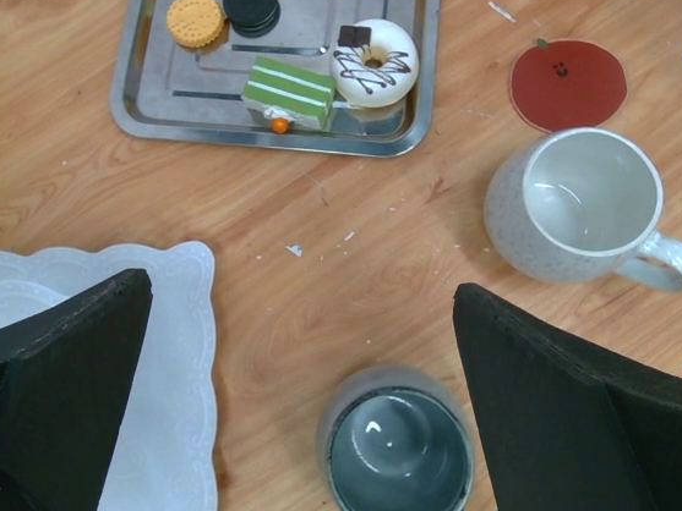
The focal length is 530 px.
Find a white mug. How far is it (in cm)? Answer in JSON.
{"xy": [577, 193], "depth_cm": 37.2}
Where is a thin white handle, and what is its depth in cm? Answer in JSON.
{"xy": [674, 278], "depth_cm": 31.2}
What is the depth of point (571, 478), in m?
0.083
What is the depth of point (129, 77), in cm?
43.8
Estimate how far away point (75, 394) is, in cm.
10.2
